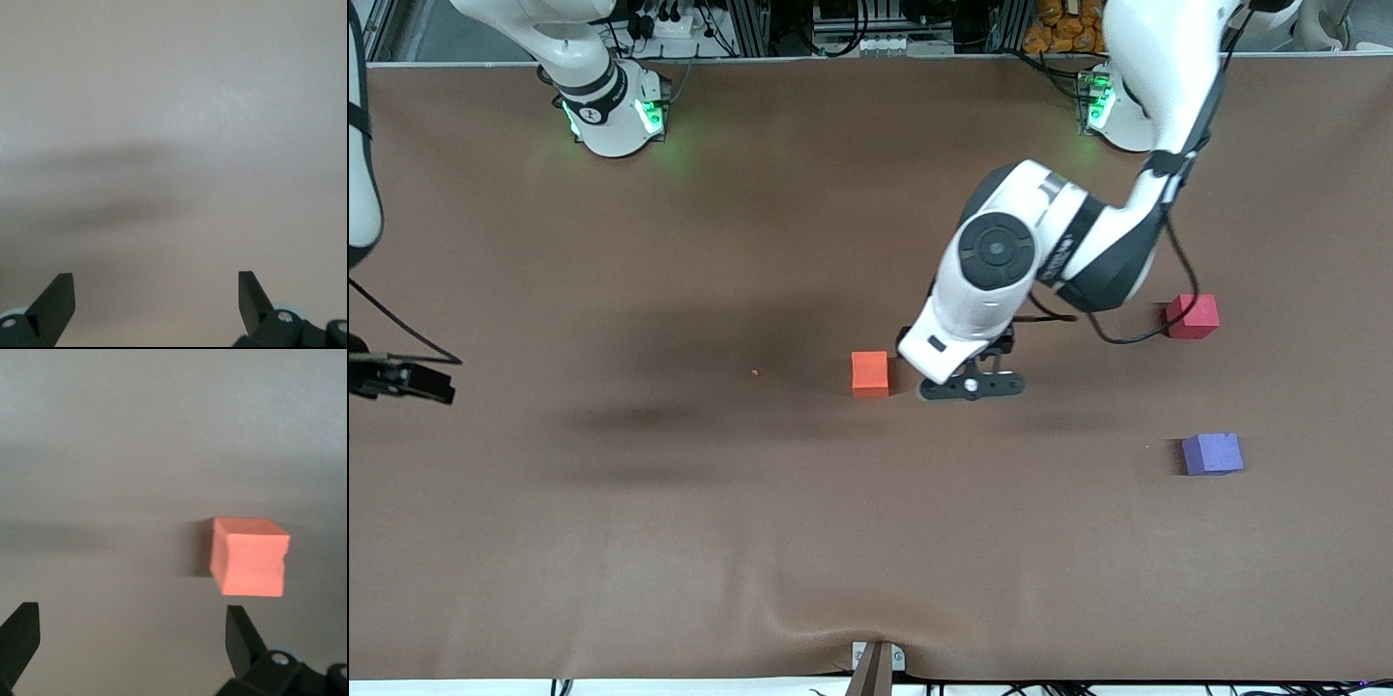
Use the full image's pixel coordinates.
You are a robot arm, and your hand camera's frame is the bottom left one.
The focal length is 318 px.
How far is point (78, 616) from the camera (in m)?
0.37
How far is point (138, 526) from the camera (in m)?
0.35
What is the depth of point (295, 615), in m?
0.37
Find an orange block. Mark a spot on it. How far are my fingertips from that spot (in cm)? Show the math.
Where the fingertips would meet: pixel (133, 623), depth ≈ 16.4 cm
Orange block: pixel (250, 559), depth ≈ 29.5 cm
Forward = object depth − fingertip depth = 29.5 − 16.4 = 13.1 cm
Right of the fingertips ≈ 10.0 cm
Down from the fingertips ≈ -1.0 cm
Total distance = √(forward² + right² + down²) = √(13.1² + 10.0² + (-1.0)²) = 16.5 cm
